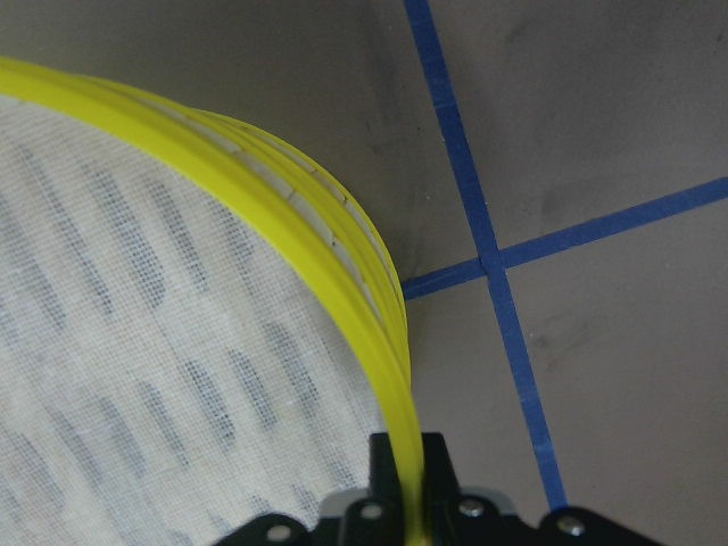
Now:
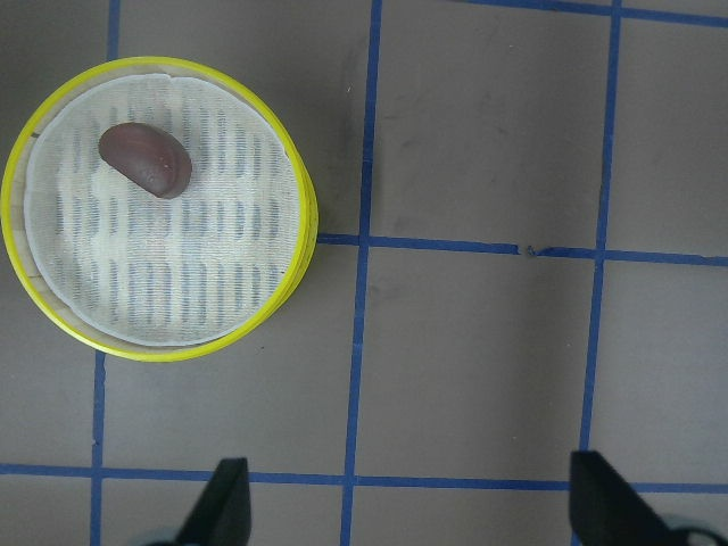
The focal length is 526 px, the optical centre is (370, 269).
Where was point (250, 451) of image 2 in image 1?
out of view
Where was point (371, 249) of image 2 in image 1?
[511, 274]
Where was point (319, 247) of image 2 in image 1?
[412, 306]
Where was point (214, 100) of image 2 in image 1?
[45, 135]
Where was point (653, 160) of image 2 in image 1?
out of view
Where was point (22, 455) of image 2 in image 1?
out of view
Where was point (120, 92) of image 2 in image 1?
out of view
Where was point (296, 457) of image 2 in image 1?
out of view
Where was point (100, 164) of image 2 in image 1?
out of view
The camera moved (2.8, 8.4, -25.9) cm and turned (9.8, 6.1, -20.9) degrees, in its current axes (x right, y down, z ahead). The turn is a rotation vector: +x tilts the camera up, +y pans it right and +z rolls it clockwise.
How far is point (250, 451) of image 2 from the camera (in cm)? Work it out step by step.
Same point in image 1: out of view, so can't triangulate
Estimated depth: about 51.7 cm
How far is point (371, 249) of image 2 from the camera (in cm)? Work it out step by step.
Same point in image 1: (511, 274)
Lens distortion: small
With the camera's turn undone = (511, 274) rotated by (-9.8, -6.1, 20.9) degrees = (429, 402)
Disparity in y = 402 - 249 = 153 px
Pixels from centre = 402 - 269 = 133 px
Depth = (focal length * move down - pixels from centre * move ahead) / disparity = (526 * 8.4 - 133 * (-25.9)) / 153 = (4418.4 - (-3444.7)) / 153 = 7863.1 / 153 = 51.4 cm
